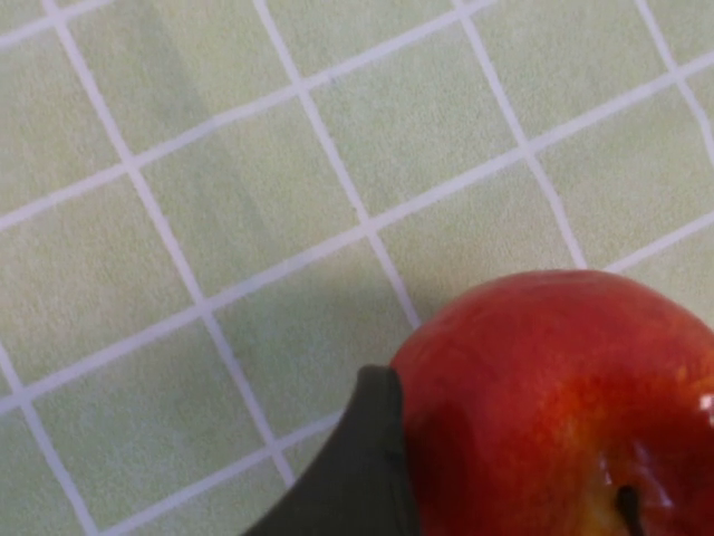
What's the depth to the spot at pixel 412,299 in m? Roughly 0.180 m.
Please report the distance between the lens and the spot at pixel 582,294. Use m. 0.115 m.
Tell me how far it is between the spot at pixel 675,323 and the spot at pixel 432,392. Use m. Estimated: 0.041 m.
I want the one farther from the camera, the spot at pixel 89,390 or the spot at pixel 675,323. That would be the spot at pixel 89,390.
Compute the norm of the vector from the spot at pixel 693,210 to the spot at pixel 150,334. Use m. approx 0.150 m
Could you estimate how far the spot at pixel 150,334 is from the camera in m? It's 0.172 m away.
